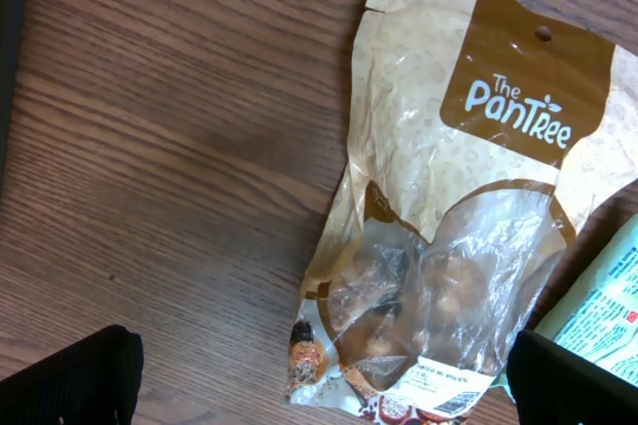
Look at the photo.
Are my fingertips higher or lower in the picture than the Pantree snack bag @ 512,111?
Lower.
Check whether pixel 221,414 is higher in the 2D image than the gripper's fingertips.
No.
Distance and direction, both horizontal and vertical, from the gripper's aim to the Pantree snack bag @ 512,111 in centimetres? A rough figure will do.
Right: 8 centimeters, up: 4 centimeters.
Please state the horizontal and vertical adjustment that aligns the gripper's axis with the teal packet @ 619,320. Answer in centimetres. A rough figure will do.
Right: 15 centimeters, down: 6 centimeters.
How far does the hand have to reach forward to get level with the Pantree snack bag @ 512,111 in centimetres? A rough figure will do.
Around 9 centimeters.
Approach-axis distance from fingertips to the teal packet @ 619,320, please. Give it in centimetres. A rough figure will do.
Around 7 centimeters.
